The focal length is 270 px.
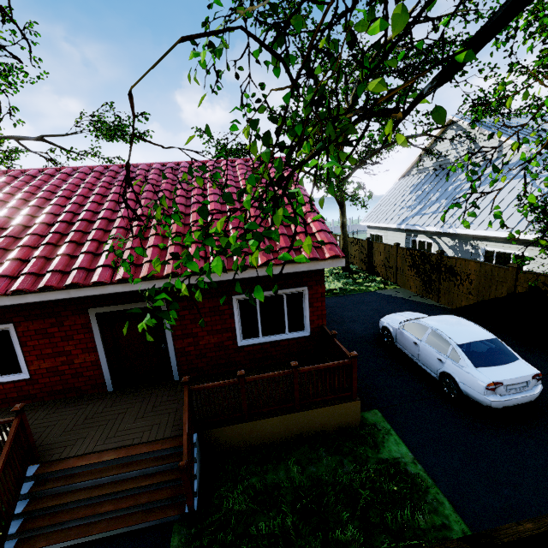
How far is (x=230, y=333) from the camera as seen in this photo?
287 inches

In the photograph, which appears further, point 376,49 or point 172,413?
point 172,413

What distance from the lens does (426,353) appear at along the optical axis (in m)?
7.56

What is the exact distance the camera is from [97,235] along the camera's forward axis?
22.7 ft

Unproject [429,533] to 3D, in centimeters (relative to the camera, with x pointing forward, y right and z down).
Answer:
(421, 239, 398)

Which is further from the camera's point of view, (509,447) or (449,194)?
(449,194)

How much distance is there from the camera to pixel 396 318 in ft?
31.1

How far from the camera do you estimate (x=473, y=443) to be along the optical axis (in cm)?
560

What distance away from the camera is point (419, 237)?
16.5 meters

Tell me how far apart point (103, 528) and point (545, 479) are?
7609 mm

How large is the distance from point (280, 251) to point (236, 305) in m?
1.82

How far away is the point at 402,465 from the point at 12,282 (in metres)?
8.74

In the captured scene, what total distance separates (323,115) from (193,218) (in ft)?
19.9

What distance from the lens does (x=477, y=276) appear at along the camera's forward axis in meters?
10.9

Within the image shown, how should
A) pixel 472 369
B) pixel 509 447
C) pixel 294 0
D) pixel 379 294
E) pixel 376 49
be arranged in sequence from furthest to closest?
pixel 379 294, pixel 294 0, pixel 472 369, pixel 509 447, pixel 376 49

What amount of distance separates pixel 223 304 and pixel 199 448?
3.15 m

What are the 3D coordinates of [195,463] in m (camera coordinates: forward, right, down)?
(5.16, -1.48, 3.57)

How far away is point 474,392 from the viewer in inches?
244

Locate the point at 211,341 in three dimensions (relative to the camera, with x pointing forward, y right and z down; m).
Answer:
(7.23, -1.64, 1.77)

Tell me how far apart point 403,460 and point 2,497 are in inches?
272

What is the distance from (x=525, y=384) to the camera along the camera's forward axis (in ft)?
19.9

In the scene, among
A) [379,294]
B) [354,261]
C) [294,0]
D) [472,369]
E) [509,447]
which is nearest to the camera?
[509,447]

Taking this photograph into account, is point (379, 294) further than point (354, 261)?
No
